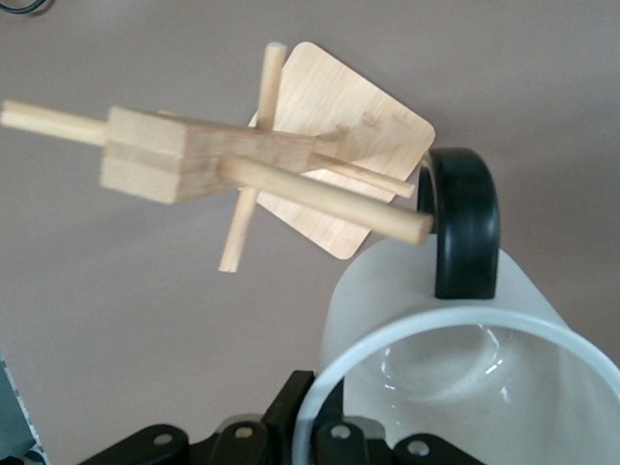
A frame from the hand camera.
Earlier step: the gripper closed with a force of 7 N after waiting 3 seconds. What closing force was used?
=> The gripper closed with a force of 7 N.
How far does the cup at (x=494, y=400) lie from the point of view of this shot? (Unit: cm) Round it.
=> 19
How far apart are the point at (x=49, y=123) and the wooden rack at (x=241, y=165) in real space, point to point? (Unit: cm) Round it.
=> 7
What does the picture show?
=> A black gripper is at a white mug with a black handle, next to a wooden stand with pegs on a plain grey-brown surface.
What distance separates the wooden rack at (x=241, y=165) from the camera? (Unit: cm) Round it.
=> 18
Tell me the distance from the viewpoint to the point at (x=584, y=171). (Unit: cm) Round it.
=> 43
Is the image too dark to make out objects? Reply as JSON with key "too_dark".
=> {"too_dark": false}
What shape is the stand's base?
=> The base is a square with rounded corners.
